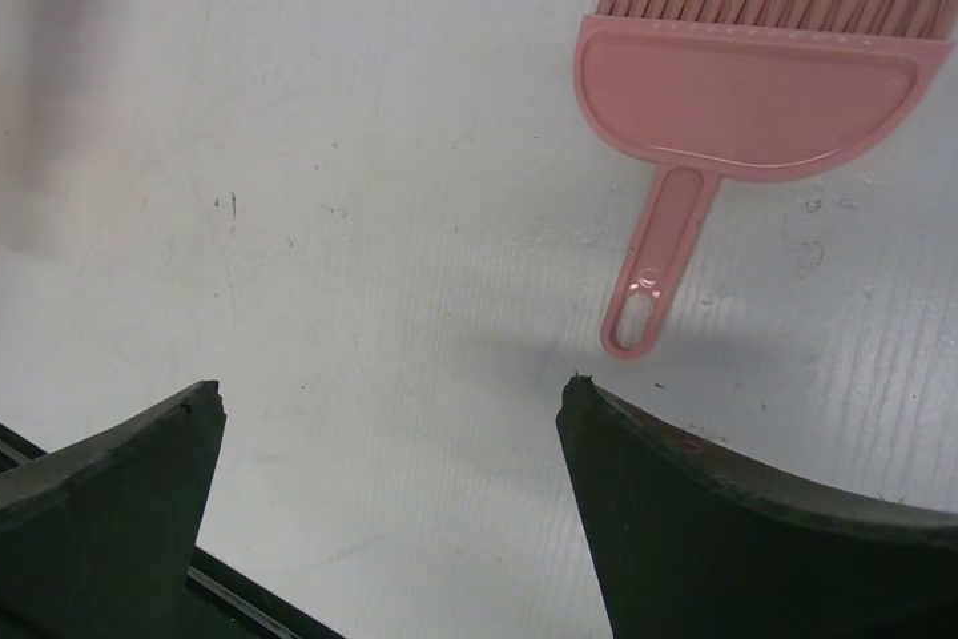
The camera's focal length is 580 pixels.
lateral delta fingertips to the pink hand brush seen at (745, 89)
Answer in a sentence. The left/right displacement of the pink hand brush seen at (745, 89) relative to the tool tip is 13.2 cm to the right.
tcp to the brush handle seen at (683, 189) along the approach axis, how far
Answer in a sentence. Measured along the approach axis, the fingertips are short of the brush handle seen at (683, 189) by 10.4 cm.
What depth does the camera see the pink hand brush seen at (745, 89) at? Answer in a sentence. Relative to the camera, the pink hand brush seen at (745, 89) sits at a depth of 21.3 cm.
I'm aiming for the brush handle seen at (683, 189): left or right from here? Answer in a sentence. In this image, the brush handle seen at (683, 189) sits on the gripper's right.
